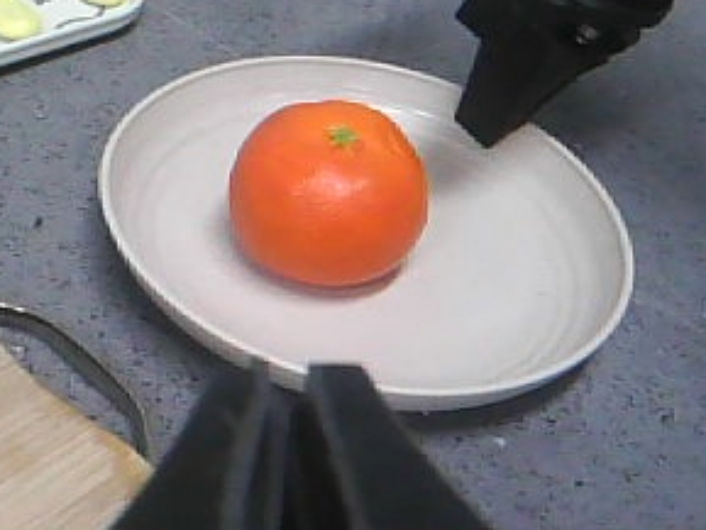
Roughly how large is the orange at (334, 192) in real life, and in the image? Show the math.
True size ≈ 7.3 cm
Endpoints: (228, 192), (428, 192)
Apparent size = 428 − 228 = 200 px
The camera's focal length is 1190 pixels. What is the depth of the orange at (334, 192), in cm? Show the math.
Distance = focal length × true size / apparent size = 1190 × 7.3 / 200 = 43.4 cm
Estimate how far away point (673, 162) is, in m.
0.555
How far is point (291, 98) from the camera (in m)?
0.520
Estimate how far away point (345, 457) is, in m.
0.099
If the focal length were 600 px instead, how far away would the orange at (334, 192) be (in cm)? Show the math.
Distance = focal length × true size / apparent size = 600 × 7.3 / 200 = 21.9 cm
